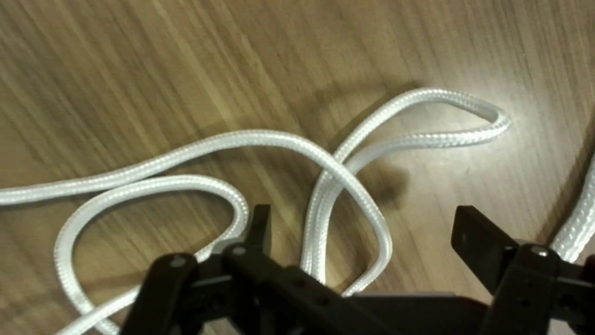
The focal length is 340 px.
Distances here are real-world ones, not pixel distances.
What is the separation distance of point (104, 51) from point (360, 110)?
11.2cm

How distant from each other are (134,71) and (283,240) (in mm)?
103

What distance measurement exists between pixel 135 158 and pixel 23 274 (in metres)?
0.077

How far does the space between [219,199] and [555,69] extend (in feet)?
0.595

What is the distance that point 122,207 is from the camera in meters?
0.156

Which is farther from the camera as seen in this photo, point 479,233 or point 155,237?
point 155,237

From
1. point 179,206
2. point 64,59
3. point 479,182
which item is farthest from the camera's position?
point 479,182

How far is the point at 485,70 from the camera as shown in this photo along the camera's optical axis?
0.549 ft

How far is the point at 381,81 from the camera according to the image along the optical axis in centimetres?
16.0

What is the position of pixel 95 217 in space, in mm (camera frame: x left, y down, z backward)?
(92, 22, -156)

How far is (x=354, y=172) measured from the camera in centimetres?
16.1

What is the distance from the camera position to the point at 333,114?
16.0 centimetres

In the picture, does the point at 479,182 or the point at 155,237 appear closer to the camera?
the point at 155,237

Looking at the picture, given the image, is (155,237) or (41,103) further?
(155,237)

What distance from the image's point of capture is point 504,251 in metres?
0.124

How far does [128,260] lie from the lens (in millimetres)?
164

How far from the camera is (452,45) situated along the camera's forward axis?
161 millimetres

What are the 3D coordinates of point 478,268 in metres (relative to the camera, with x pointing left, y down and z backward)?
(-0.073, 0.040, -0.138)

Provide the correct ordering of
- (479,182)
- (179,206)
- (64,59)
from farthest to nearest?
(479,182)
(179,206)
(64,59)

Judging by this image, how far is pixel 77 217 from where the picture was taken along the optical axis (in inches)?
5.94

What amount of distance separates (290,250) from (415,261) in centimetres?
7.3

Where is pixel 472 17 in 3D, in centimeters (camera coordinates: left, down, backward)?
(-8.1, -7.0, -15.8)

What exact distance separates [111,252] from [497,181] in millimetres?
202
